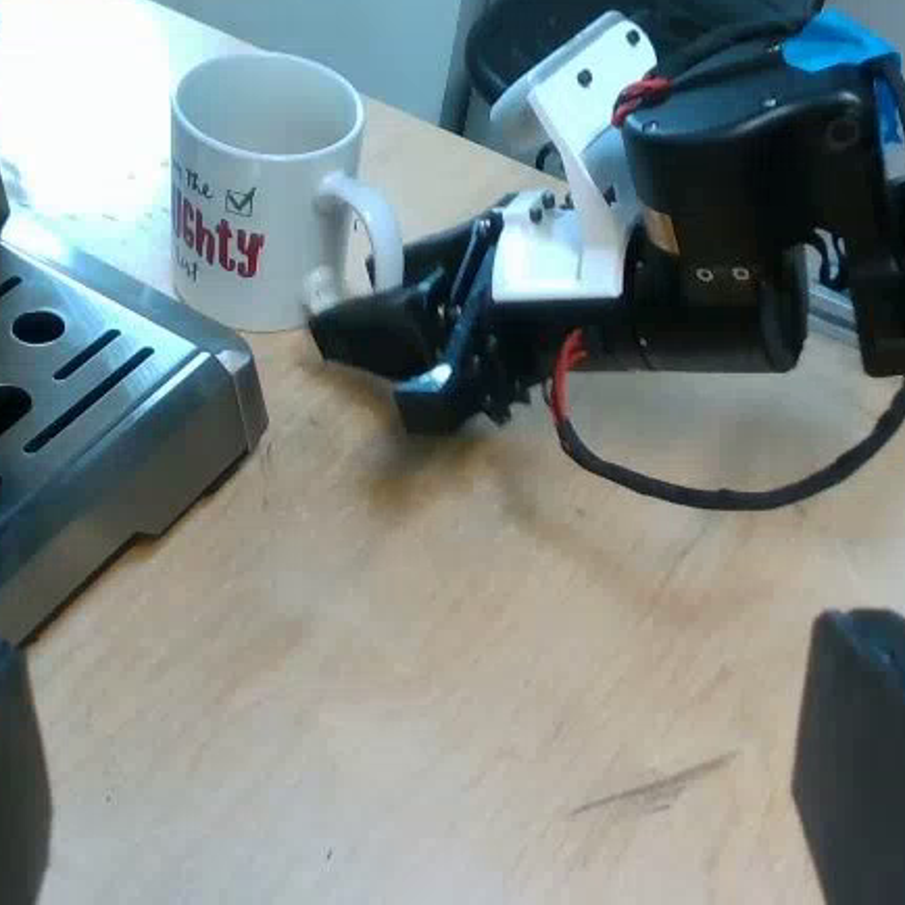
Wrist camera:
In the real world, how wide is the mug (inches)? 3.4 inches
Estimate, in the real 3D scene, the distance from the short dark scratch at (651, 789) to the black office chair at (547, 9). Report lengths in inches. 41.2 inches
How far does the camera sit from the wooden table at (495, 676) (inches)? 17.8 inches
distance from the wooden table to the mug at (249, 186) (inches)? 8.5 inches
